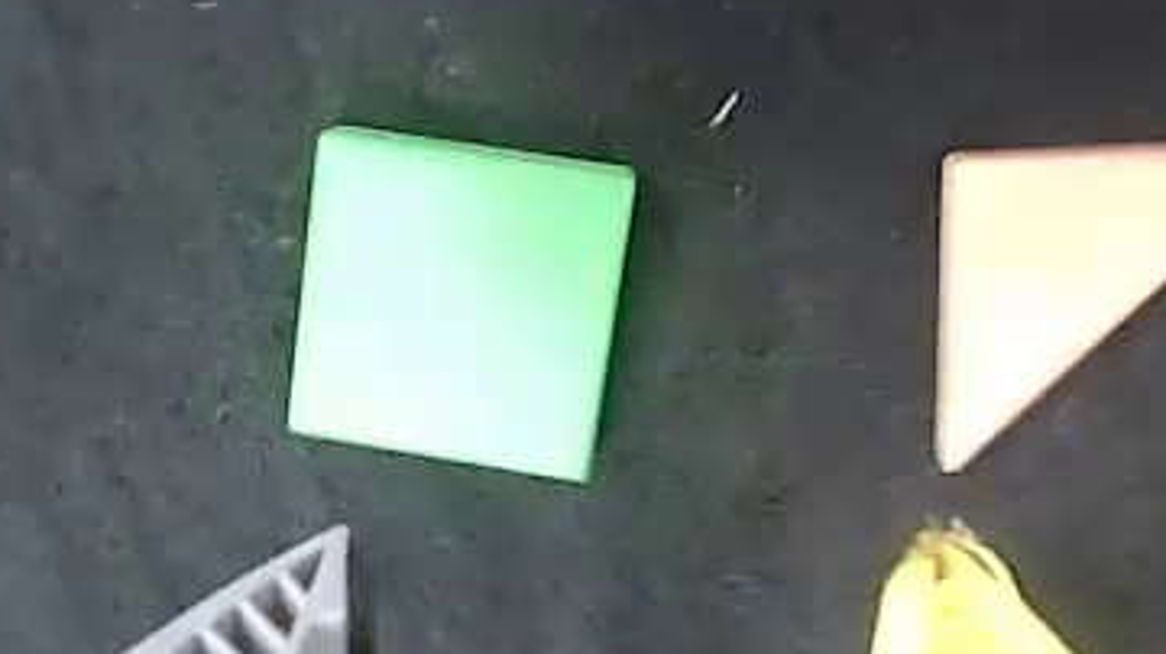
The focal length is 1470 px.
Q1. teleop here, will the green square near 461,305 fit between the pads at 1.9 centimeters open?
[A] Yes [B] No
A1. B

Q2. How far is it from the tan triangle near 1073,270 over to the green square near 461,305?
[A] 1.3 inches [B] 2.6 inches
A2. B

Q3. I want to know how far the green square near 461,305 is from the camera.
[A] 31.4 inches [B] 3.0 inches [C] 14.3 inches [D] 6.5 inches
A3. D

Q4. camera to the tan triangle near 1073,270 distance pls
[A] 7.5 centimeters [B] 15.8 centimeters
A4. B

